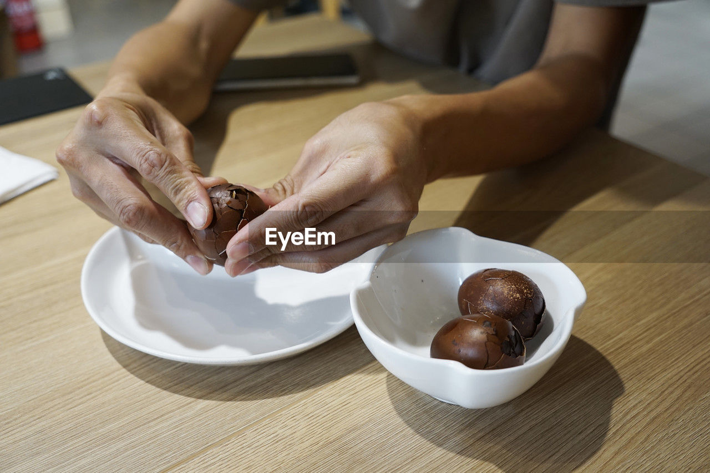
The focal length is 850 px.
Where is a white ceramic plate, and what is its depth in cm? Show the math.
Location: (213, 304)
Endpoints: (83, 293), (351, 316)
Apparent span = √((351 − 83)² + (316 − 293)²) = 269 px
Physical span ≈ 17.7 cm
Depth = focal length × physical span ÷ apparent span = 850 × 17.7 ÷ 269 = 55.9 cm
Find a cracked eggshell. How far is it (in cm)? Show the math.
Location: (480, 342)
Endpoints: (434, 338), (525, 346)
Apparent span = √((525 − 434)² + (346 − 338)²) = 91 px
Physical span ≈ 4.8 cm
Depth = focal length × physical span ÷ apparent span = 850 × 4.8 ÷ 91 = 44.8 cm
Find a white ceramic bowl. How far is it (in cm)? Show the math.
Location: (433, 301)
Endpoints: (350, 301), (573, 321)
Apparent span = √((573 − 350)² + (321 − 301)²) = 224 px
Physical span ≈ 13.2 cm
Depth = focal length × physical span ÷ apparent span = 850 × 13.2 ÷ 224 = 50.1 cm
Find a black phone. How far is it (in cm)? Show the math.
Location: (288, 72)
Endpoints: (217, 80), (356, 68)
Apparent span = √((356 − 217)² + (80 − 68)²) = 140 px
Physical span ≈ 13.8 cm
Depth = focal length × physical span ÷ apparent span = 850 × 13.8 ÷ 140 = 83.8 cm
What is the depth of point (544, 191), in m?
0.66
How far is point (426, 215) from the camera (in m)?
0.64
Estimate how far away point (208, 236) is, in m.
0.53
